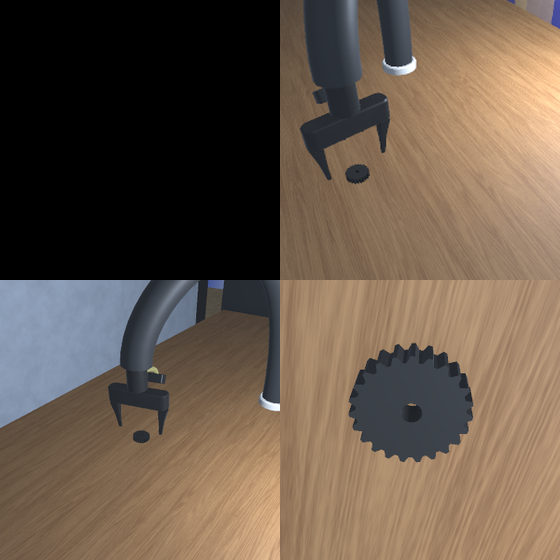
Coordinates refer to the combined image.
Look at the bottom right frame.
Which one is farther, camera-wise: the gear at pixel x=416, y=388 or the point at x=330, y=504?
The point at x=330, y=504 is deeper.
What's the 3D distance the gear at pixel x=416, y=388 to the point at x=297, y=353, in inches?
I get 1.7 inches.
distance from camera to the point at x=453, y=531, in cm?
18.3 centimetres, roughly.
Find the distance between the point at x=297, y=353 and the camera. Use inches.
Somewhere near 5.3 inches.
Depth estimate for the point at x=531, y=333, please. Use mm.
About 129 millimetres from the camera.
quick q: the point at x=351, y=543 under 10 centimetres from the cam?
no
